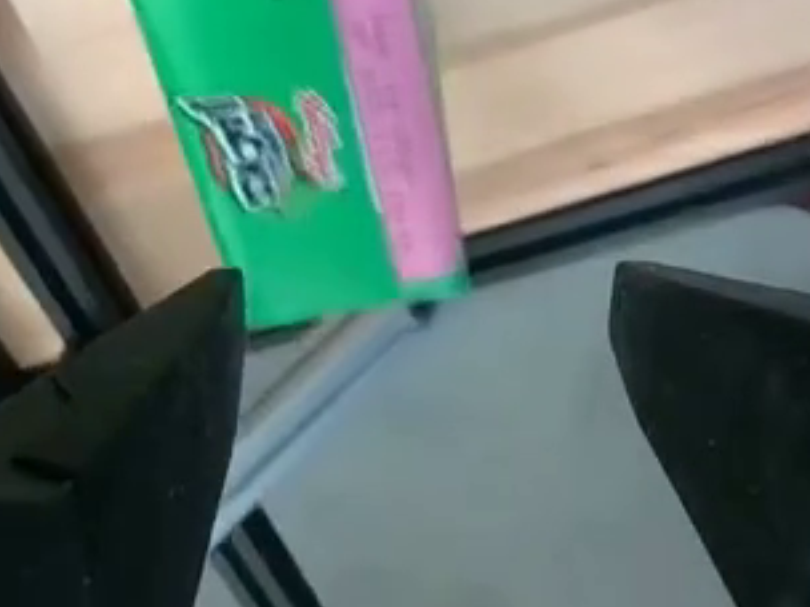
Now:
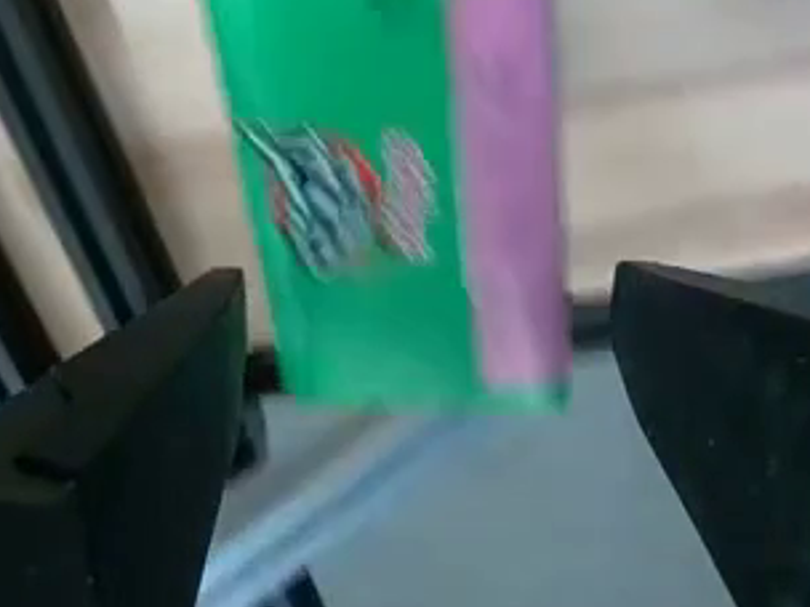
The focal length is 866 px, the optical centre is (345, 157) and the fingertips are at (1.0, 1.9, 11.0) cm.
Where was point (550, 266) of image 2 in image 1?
[440, 178]
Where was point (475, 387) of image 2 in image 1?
[392, 284]
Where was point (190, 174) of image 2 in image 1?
[111, 165]
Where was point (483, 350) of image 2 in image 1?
[395, 252]
